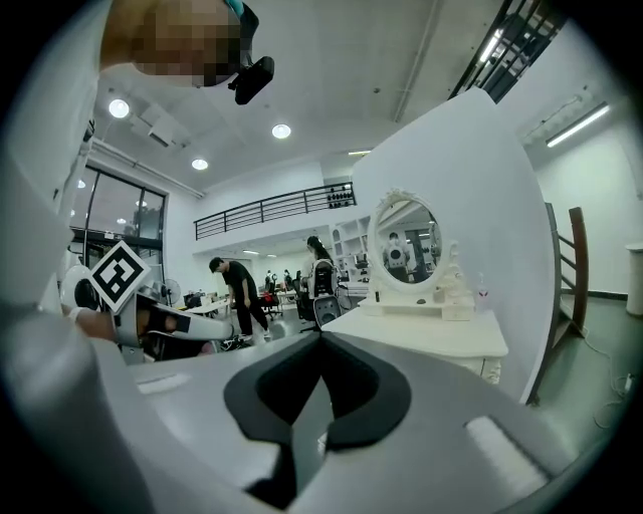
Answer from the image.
the spot at (255, 193) depth value	4.90 m
camera depth of the spot at (431, 261)	0.85 m
the spot at (183, 240) or the spot at (351, 355) nearer camera	the spot at (351, 355)
sensor-to-spot at (319, 184) distance	4.79 m
depth at the spot at (268, 317)	3.86 m
estimated depth of the spot at (202, 181)	4.70 m
